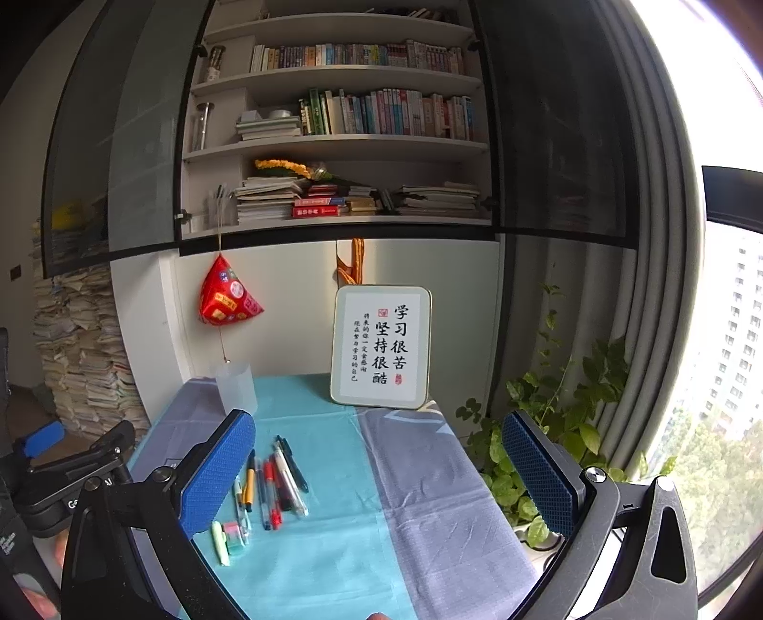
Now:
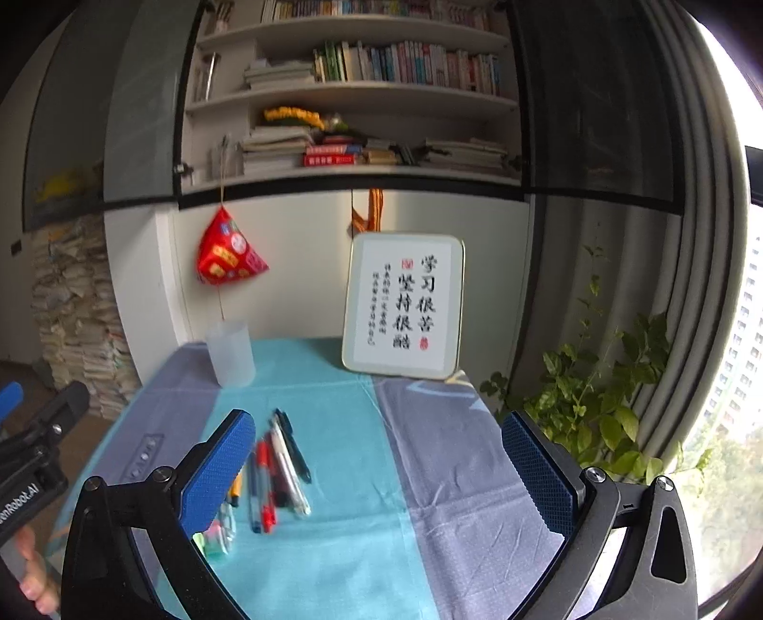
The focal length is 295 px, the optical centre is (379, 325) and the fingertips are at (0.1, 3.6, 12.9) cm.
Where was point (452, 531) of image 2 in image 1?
[417, 526]
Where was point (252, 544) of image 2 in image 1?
[264, 539]
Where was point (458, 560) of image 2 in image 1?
[421, 547]
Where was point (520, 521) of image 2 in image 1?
[472, 519]
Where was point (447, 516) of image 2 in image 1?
[413, 515]
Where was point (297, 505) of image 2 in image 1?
[298, 508]
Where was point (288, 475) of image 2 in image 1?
[290, 486]
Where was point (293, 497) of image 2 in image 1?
[295, 502]
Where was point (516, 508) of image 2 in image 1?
[469, 509]
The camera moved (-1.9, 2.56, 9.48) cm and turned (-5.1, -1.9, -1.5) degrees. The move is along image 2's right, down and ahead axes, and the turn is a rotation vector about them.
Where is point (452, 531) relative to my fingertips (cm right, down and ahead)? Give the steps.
Match in image 1: (417, 526)
Lens distortion: too large to triangulate
Depth ≈ 22.3 cm
Right of the camera ≈ 7.0 cm
Down from the camera ≈ 19.5 cm
From the fingertips = (right, down, depth) − fingertips = (7.0, 19.5, 22.3) − (0.1, 3.6, 12.9) = (6.9, 15.9, 9.4) cm
Between the fingers? no
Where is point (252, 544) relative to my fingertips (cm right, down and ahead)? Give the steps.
Match in image 1: (264, 539)
Lens distortion: too large to triangulate
Depth ≈ 20.0 cm
Right of the camera ≈ -11.9 cm
Down from the camera ≈ 20.5 cm
From the fingertips = (right, down, depth) − fingertips = (-11.9, 20.5, 20.0) − (0.1, 3.6, 12.9) = (-12.0, 16.9, 7.1) cm
Between the fingers? no
